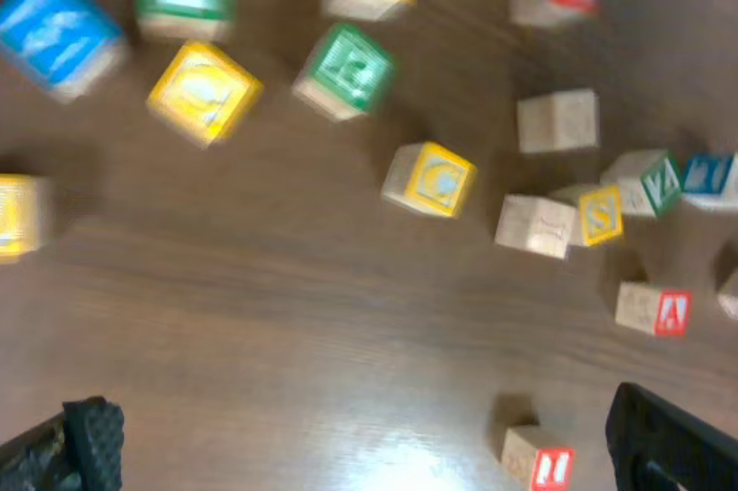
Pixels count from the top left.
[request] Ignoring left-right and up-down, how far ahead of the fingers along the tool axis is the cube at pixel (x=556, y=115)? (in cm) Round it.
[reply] 19 centimetres
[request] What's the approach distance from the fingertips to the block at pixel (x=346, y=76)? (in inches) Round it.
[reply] 6 inches
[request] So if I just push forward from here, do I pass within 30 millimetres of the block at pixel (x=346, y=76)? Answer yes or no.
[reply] no
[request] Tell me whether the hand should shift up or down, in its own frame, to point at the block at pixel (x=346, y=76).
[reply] up
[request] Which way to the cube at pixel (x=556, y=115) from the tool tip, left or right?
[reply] right
